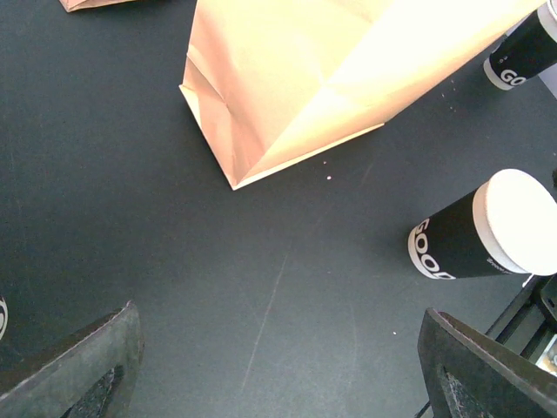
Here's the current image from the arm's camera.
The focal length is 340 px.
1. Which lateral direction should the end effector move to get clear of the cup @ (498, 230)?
left
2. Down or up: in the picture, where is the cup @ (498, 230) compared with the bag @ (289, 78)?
down
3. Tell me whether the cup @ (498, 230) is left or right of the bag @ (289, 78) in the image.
right
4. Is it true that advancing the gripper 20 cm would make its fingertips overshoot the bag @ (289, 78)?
yes
